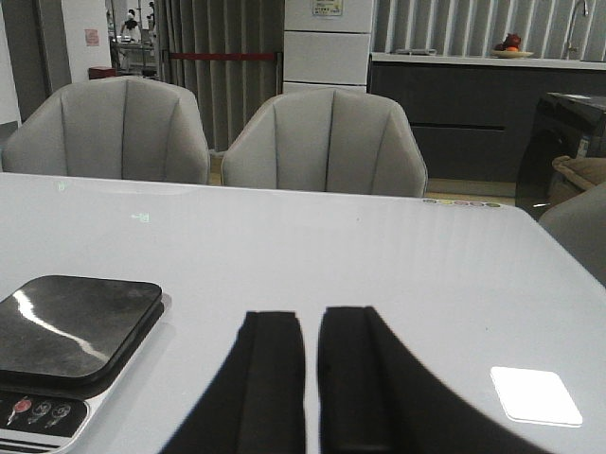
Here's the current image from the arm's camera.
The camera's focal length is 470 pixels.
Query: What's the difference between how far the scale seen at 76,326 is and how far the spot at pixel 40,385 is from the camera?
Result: ~0.054 m
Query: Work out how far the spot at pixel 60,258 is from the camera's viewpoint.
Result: ~0.594 m
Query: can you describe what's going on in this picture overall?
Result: a white table takes up most of the view, with a black-topped device on the left and a small white square on the right. padded light grey chairs stand around the table, and there are cabinets and a dark counter behind them. two dark, blurry gripper fingers poke in from the bottom.
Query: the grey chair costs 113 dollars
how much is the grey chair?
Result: 113 dollars
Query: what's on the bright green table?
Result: the table is white, not green
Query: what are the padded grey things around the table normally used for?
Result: sitting on
